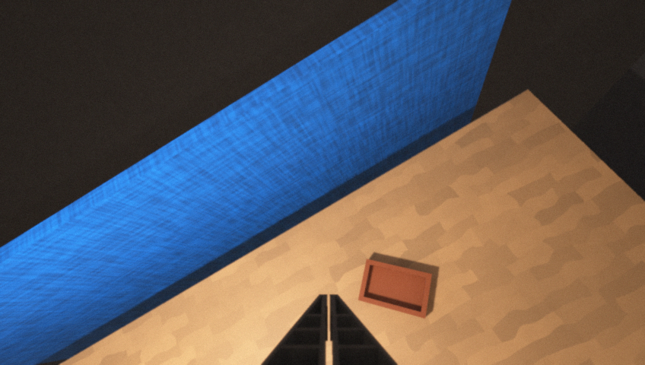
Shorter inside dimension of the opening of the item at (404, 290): 0.040 meters
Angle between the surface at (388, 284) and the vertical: 90 degrees
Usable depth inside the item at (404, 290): 0.009 meters
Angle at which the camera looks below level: 66 degrees
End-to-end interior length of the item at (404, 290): 0.070 meters
